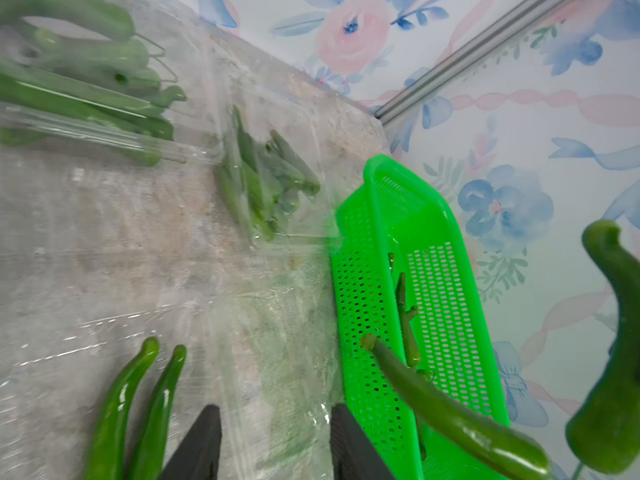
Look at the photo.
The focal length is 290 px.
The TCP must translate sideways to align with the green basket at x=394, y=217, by 20cm right.
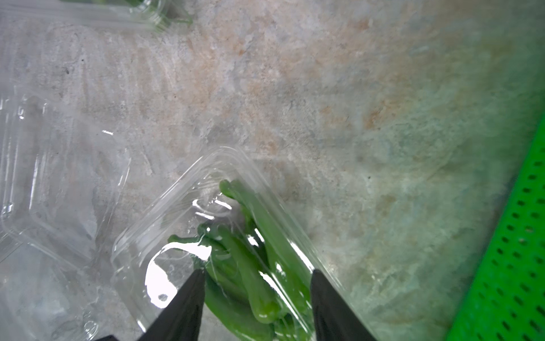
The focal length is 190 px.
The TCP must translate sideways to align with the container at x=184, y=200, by 8cm left.
